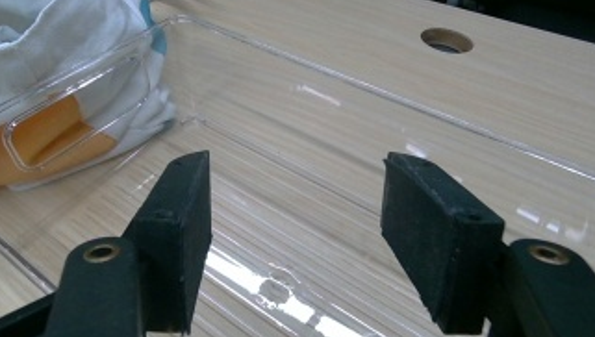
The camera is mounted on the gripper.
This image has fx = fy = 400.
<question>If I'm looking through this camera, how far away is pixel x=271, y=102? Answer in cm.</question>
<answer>30.9 cm.</answer>
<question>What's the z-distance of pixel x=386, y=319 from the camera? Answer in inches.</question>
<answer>Its depth is about 7.8 in.</answer>
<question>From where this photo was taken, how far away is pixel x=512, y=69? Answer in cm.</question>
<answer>I'd estimate 37.1 cm.</answer>
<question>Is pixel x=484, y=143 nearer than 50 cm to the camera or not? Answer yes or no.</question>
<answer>Yes.</answer>
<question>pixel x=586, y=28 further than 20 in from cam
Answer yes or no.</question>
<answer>Yes.</answer>
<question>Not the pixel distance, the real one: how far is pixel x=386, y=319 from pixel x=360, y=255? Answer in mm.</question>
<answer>I get 35 mm.</answer>
